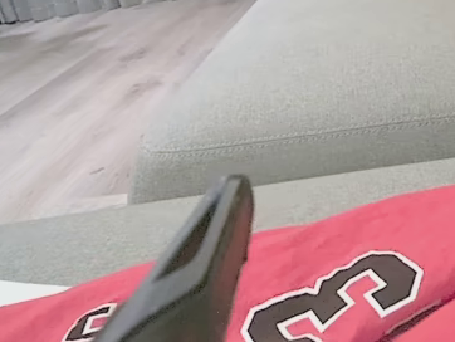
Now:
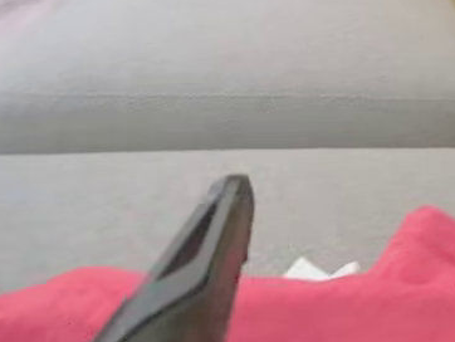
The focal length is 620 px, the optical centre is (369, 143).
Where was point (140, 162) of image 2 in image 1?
[289, 186]
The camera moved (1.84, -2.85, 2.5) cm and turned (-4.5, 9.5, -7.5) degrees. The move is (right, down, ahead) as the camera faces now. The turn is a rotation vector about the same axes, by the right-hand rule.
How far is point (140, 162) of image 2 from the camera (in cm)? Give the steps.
Same point in image 1: (289, 186)
Lens distortion: small
Without the rotation = (289, 186) rotated by (4.5, -9.5, 7.5) degrees = (180, 120)
Disparity in y = 120 - 162 = -42 px
Pixels from centre = 120 - 143 = -23 px
Depth = (focal length * move down - pixels from centre * move ahead) / disparity = (620 * (-2.85) - (-23) * 2.5) / (-42) = (-1767 - (-57.5)) / (-42) = -1709.5 / (-42) = 40.7 cm
